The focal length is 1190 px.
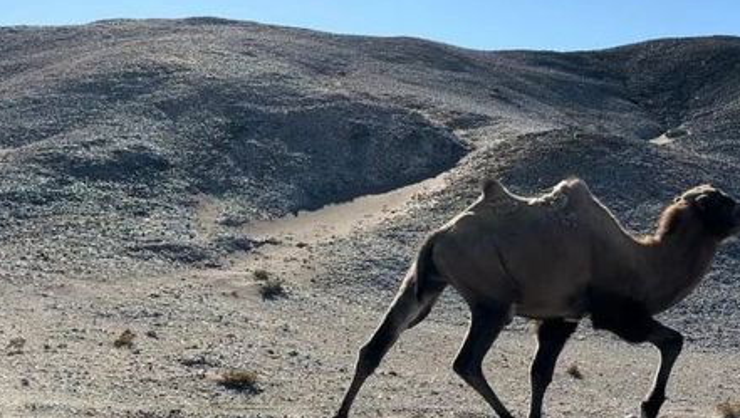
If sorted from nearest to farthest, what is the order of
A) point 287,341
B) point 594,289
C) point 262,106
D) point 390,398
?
point 594,289 → point 390,398 → point 287,341 → point 262,106

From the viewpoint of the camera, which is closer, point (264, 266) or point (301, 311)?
point (301, 311)

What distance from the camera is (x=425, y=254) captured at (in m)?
11.3

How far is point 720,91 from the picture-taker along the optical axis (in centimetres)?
7214

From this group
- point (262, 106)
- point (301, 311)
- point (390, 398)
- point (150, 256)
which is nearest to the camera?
point (390, 398)

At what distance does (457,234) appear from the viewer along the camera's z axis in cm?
1108

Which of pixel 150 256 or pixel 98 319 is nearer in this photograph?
pixel 98 319

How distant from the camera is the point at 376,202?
3757 cm

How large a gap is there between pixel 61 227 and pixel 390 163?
1421 cm

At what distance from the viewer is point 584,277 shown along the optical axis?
435 inches

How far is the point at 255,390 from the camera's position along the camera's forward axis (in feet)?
46.1

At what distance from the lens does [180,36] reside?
63.5 m

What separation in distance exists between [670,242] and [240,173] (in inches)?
1098

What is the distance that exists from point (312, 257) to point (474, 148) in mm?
14728

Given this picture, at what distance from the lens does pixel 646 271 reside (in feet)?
37.2

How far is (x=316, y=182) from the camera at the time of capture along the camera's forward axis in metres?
39.0

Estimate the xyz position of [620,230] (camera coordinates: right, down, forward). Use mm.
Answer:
(2354, 209, 11361)

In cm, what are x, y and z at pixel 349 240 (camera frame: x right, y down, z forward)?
(-52, 83, 3076)

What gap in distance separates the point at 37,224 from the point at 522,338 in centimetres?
1349

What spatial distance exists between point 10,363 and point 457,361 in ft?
21.5

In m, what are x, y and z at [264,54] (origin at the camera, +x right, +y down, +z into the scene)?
(-5.20, -7.57, 58.65)

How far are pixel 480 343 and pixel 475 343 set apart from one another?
0.16ft
